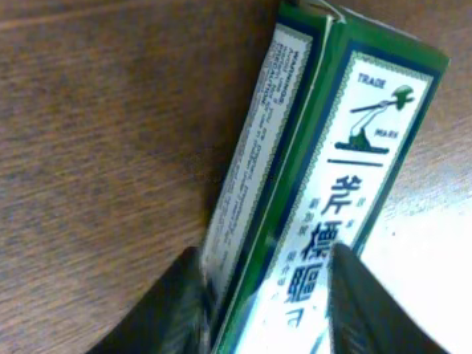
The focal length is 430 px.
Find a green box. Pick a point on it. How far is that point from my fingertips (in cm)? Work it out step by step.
Where the fingertips would meet: at (264, 268), depth: about 9.5 cm
Green box: at (352, 73), depth: about 7.8 cm
Ahead = object depth - fingertip depth = 7.8 - 9.5 = -1.7 cm
Right of the fingertips: about 1.6 cm
Down from the fingertips: about -4.1 cm
Total distance = sqrt(ahead^2 + right^2 + down^2) = sqrt((-1.7)^2 + 1.6^2 + (-4.1)^2) = 4.7 cm
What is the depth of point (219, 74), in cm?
9.3
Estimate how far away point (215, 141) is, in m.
0.10
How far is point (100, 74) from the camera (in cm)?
8.0
